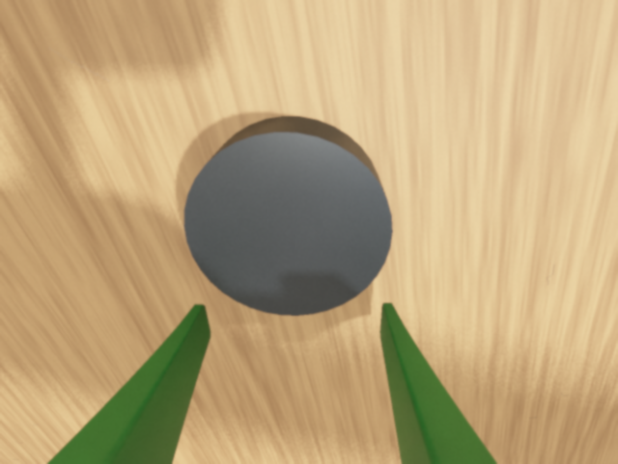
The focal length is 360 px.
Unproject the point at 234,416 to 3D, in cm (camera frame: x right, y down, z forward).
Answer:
(-3.3, 8.0, 15.7)

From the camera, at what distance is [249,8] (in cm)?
8.2

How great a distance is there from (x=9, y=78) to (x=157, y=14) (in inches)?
1.73

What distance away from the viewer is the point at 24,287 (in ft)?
0.412

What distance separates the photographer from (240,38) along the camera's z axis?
85 mm

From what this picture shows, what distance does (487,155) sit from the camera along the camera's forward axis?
0.097 m

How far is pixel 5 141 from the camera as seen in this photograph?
100 millimetres

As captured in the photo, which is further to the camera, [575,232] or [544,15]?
[575,232]

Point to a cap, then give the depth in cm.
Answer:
(289, 217), 8.8 cm

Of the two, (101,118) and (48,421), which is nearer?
(101,118)

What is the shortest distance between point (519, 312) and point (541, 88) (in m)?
0.073

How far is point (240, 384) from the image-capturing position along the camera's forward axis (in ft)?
0.480

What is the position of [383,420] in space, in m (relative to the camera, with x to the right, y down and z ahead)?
(0.032, 0.081, 0.154)

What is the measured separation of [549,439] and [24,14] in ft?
0.769

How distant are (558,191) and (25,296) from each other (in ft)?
0.579

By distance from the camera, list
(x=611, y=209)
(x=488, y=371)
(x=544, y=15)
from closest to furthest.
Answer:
(x=544, y=15) < (x=611, y=209) < (x=488, y=371)

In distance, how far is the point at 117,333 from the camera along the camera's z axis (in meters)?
0.135

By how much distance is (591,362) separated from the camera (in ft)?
0.437
